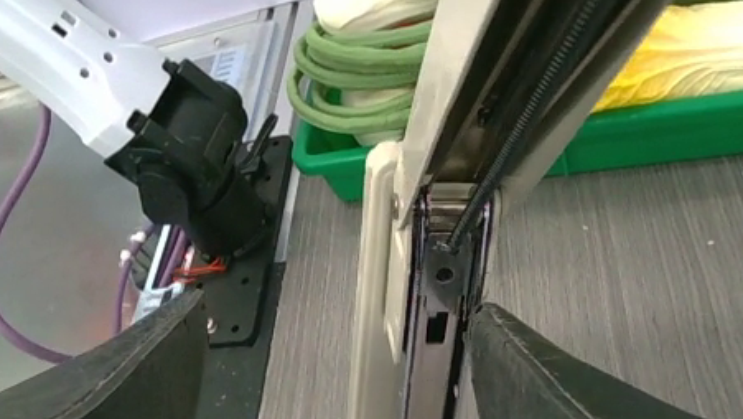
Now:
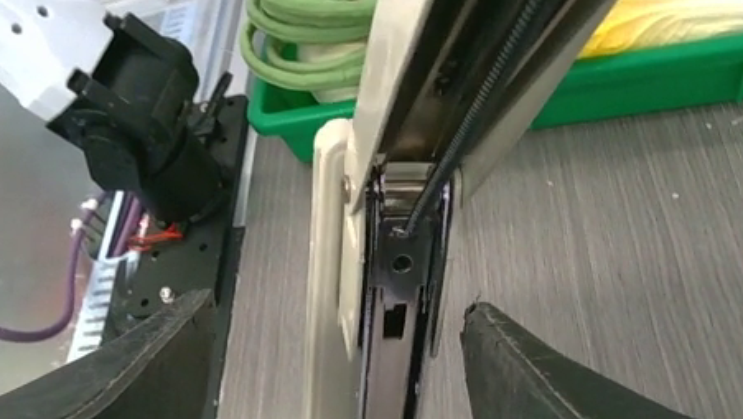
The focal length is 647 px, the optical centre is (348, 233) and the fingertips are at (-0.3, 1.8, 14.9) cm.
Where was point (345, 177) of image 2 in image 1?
[394, 195]
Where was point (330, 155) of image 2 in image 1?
[380, 174]
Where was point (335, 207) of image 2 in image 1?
[383, 223]
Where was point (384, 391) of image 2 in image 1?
[426, 392]
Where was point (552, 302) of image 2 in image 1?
[586, 344]
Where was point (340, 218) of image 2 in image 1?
[388, 234]
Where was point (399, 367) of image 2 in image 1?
[440, 370]
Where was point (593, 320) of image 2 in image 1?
[627, 364]
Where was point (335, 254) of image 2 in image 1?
[382, 267]
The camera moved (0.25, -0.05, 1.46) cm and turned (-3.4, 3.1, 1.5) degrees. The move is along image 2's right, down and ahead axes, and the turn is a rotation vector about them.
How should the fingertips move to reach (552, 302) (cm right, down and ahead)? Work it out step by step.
Match in image 1: (586, 344)
Lens distortion: small
Corrected for the turn = (586, 344) rotated by (3.4, -3.1, -1.5) degrees = (548, 298)
Disparity in x = 548 − 552 = -4 px, too small to triangulate
Depth ≈ 36.9 cm
Right of the camera = (x − centre x) × depth ÷ focal length = (552 − 348) × 36.9 ÷ 647 = 11.6 cm
Down from the camera = (y − centre y) × depth ÷ focal length = (302 − 233) × 36.9 ÷ 647 = 3.9 cm
From the fingertips = (right, down, depth) − fingertips = (11.6, 3.9, 36.9) − (-0.3, 1.8, 14.9) = (11.9, 2.1, 22.0) cm
Would closing now pinch that exact spot? no
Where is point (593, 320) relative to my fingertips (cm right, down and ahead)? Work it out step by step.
Match in image 1: (627, 364)
Lens distortion: small
Corrected for the turn = (627, 364) rotated by (3.4, -3.1, -1.5) degrees = (587, 315)
Disparity in x = 587 − 593 = -6 px, too small to triangulate
Depth ≈ 35.7 cm
Right of the camera = (x − centre x) × depth ÷ focal length = (593 − 348) × 35.7 ÷ 647 = 13.5 cm
Down from the camera = (y − centre y) × depth ÷ focal length = (320 − 233) × 35.7 ÷ 647 = 4.8 cm
From the fingertips = (right, down, depth) − fingertips = (13.5, 4.8, 35.7) − (-0.3, 1.8, 14.9) = (13.8, 3.0, 20.8) cm
Would closing now pinch that exact spot? no
